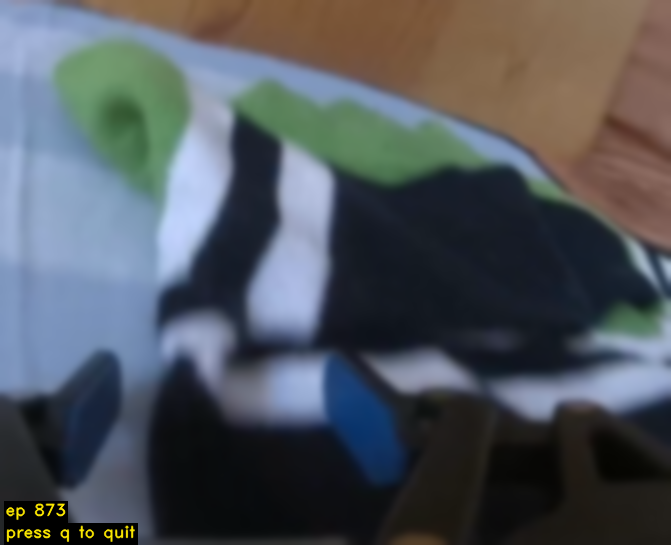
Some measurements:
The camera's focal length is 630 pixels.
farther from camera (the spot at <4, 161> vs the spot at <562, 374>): spot at <562, 374>
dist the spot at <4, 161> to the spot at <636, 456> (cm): 20.6
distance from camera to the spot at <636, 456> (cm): 8.5
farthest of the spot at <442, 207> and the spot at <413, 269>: spot at <442, 207>
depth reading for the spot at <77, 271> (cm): 18.4
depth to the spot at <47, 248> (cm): 18.4
